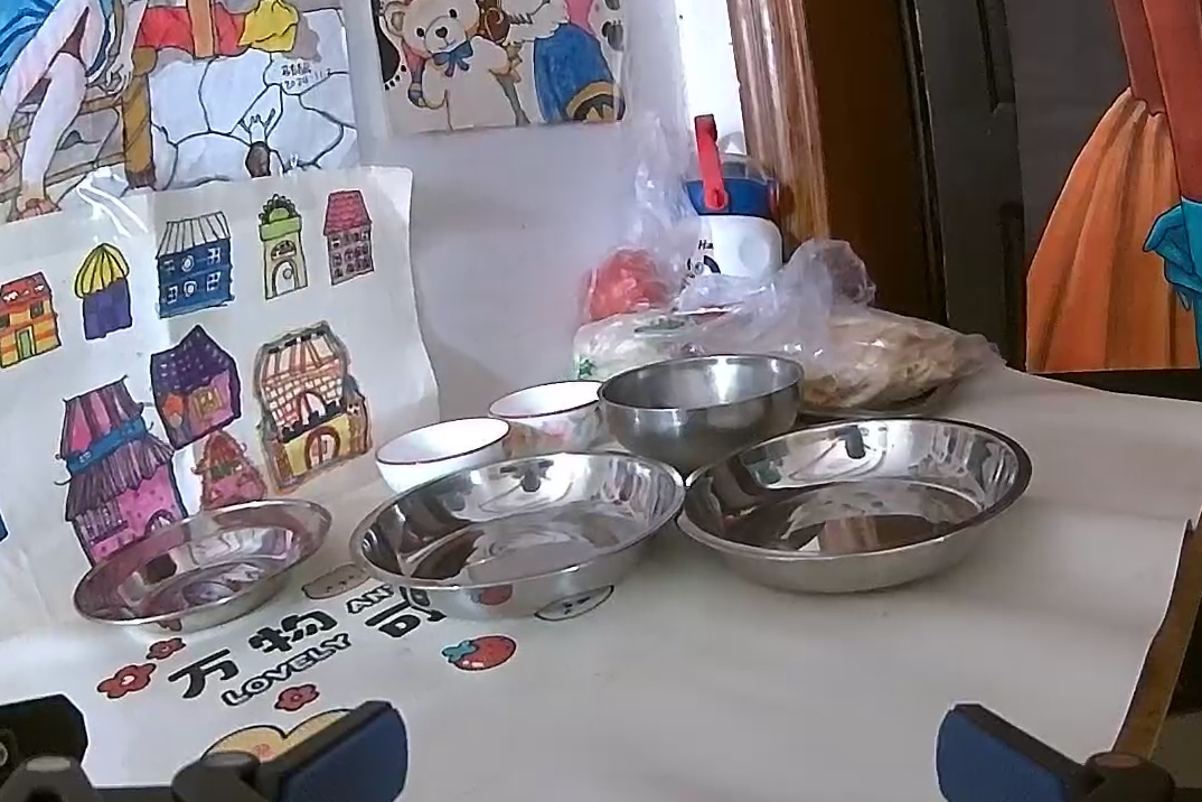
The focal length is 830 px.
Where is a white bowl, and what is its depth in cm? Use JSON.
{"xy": [410, 462], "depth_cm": 47.3}
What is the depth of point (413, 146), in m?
0.55
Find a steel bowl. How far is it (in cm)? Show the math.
Location: (515, 537)
Endpoints: (369, 569), (679, 503)
Size in pixels = √((679 − 369)² + (569 − 503)²) = 317 px
Physical size ≈ 14.9 cm
Depth = focal length × physical size ÷ size in pixels = 830 × 14.9 ÷ 317 = 39.0 cm
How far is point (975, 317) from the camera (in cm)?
92.1
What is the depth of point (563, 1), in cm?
62.3
